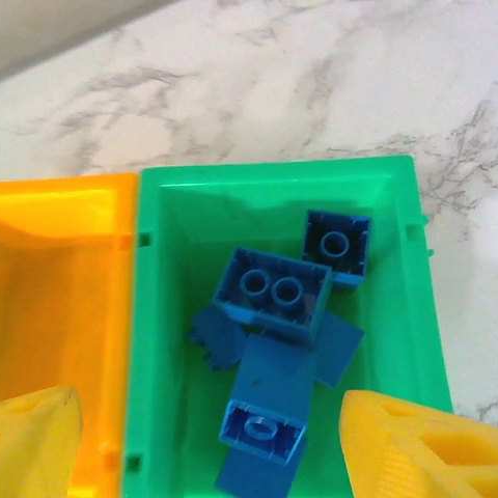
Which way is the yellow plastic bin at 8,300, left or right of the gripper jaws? left
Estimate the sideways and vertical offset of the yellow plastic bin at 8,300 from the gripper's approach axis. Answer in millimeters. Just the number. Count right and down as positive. (-131, 65)
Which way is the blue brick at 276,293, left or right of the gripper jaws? right
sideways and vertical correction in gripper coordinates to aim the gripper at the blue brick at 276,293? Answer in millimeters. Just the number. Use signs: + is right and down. (29, 23)
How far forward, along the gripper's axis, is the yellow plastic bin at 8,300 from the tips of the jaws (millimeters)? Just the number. 154
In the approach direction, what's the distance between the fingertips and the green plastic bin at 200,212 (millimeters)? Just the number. 130
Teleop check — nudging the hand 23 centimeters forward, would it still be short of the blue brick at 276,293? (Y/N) N.
